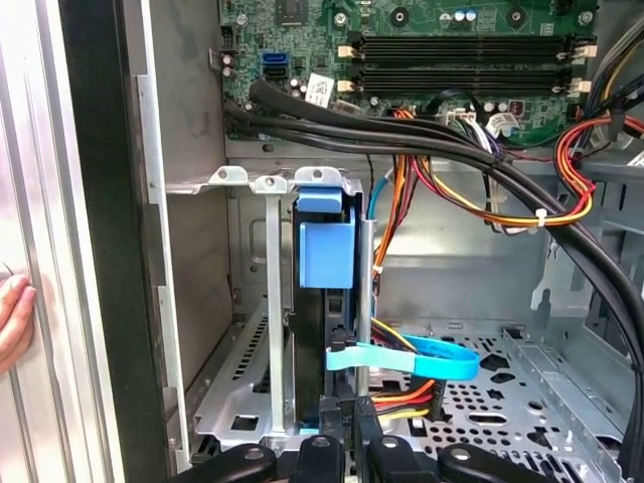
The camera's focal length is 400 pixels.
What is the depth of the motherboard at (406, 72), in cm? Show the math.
Actual size ~ 23.2 cm
Opposite edges: (222, 72), (585, 72)
Apparent size = 585 - 222 = 363 px
Distance = focal length * actual size / apparent size = 400 * 23.2 / 363 = 25.6 cm
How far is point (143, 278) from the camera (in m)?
0.15
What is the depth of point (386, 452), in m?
0.11
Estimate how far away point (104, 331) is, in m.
0.15
